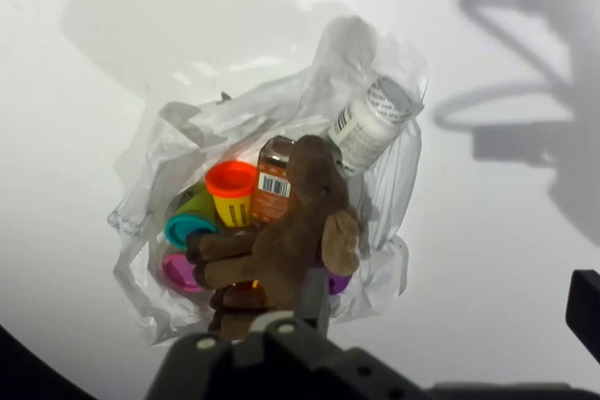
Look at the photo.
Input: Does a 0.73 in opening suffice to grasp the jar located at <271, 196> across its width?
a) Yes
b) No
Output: b)
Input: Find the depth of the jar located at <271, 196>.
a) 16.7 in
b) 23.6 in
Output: a)
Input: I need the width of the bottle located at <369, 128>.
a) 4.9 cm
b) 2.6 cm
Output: a)
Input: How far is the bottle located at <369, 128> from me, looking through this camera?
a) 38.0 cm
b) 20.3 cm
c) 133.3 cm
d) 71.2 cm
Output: a)
